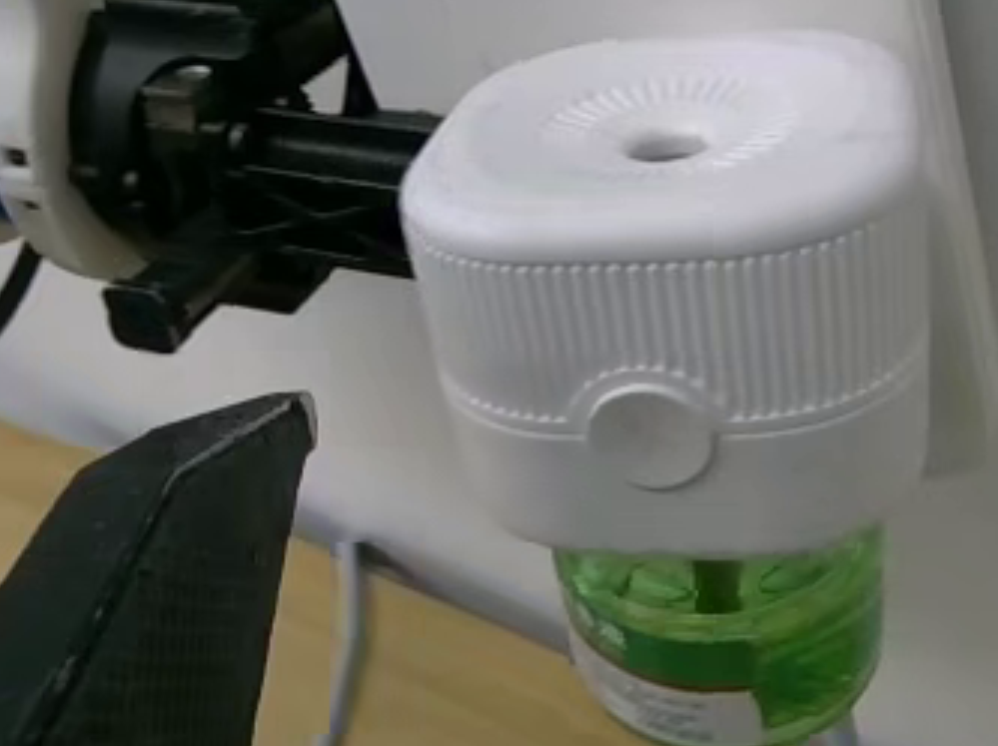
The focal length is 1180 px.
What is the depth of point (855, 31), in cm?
15.9
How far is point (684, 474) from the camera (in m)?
0.115
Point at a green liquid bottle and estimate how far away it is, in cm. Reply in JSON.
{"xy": [720, 660], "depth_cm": 14.0}
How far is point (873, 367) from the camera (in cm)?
11.4
